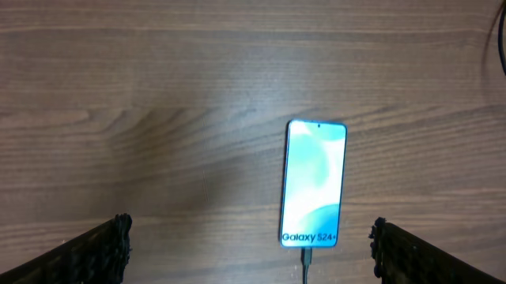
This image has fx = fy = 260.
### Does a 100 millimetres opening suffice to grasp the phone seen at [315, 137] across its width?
Yes.

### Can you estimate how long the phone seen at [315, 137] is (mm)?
157

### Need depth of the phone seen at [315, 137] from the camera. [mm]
313

